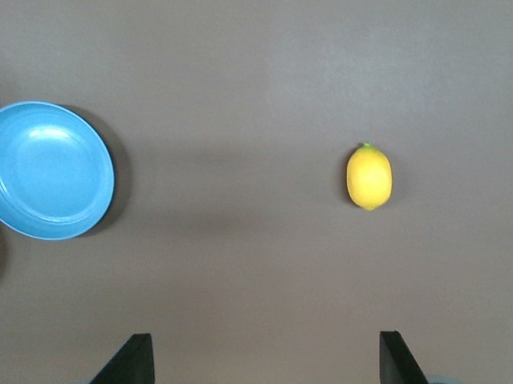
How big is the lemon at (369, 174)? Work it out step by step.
True size ≈ 8.9 cm
Opposite edges: (369, 144), (369, 209)
Size in the image = 209 - 144 = 65 px
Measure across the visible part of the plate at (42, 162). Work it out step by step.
True size ≈ 19.4 cm
Opposite edges: (43, 102), (43, 238)
Size in the image = 238 - 102 = 136 px
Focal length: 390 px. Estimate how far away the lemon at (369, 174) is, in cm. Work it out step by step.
Depth = focal length × true size / size in the image = 390 × 8.9 / 65 = 53.4 cm
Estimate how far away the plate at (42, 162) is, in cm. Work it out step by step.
Depth = focal length × true size / size in the image = 390 × 19.4 / 136 = 55.6 cm
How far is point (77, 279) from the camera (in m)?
0.596
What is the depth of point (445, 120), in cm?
54.5
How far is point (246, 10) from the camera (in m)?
0.512
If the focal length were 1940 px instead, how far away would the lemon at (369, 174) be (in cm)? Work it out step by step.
Depth = focal length × true size / size in the image = 1940 × 8.9 / 65 = 265.6 cm
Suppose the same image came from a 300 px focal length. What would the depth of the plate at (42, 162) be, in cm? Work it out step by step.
Depth = focal length × true size / size in the image = 300 × 19.4 / 136 = 42.8 cm
